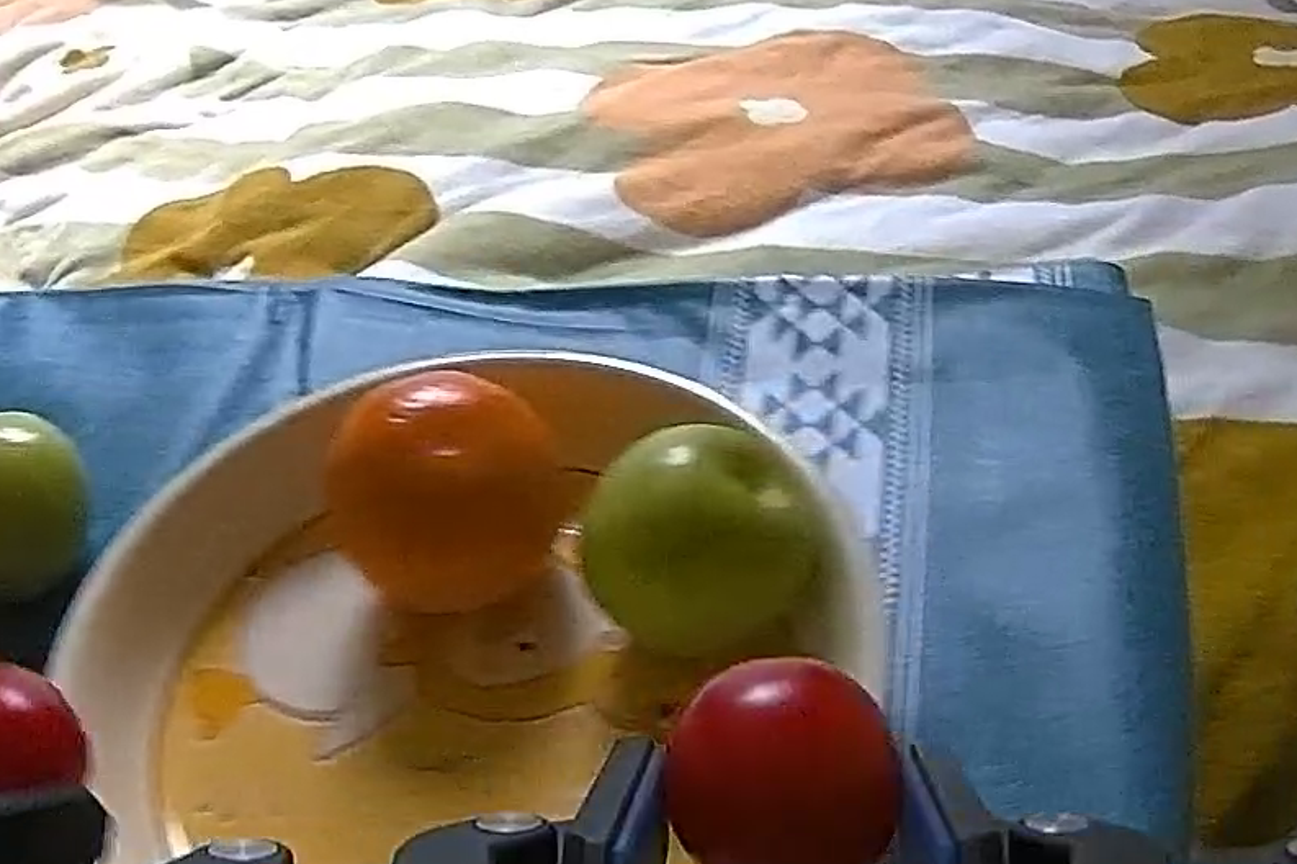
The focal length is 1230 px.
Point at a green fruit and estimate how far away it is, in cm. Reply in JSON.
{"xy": [5, 490], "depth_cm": 30.2}
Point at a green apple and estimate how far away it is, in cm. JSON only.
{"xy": [705, 542], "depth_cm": 27.2}
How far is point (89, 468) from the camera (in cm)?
36.7
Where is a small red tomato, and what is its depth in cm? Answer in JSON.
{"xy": [777, 763], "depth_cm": 13.1}
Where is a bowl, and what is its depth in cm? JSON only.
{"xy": [197, 756], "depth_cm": 27.9}
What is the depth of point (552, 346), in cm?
40.6
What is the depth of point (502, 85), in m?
0.936
